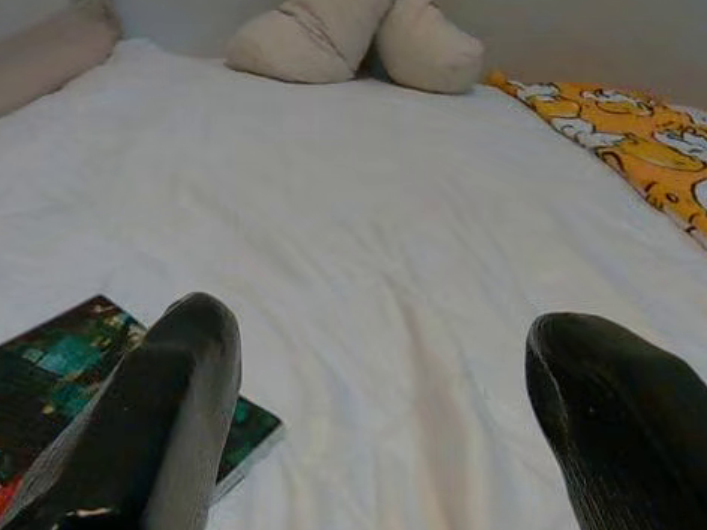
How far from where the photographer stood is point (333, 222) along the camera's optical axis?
58.0cm

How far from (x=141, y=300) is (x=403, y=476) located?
0.219 metres

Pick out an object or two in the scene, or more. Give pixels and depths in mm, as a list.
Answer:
- beige plush toy (357, 11): 1102 mm

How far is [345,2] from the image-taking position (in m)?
1.093

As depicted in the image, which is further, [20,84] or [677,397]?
[20,84]

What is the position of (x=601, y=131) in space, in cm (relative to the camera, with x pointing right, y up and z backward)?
(41.3, 22.3, -102.2)

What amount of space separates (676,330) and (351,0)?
0.846 metres

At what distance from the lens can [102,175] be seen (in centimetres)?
60.4

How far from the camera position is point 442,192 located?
691 millimetres

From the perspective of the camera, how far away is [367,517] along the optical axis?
28.6 cm

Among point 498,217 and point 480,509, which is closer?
point 480,509

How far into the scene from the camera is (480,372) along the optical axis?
40.0cm

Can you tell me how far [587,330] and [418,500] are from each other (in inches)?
9.19

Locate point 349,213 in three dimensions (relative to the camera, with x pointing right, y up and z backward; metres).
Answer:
(-0.004, 0.051, -0.604)

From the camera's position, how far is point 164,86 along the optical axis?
3.072ft

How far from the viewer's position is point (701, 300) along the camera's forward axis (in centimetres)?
53.0

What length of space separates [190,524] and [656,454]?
5.4 centimetres

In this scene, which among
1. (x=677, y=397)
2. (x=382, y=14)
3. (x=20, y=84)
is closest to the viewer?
(x=677, y=397)
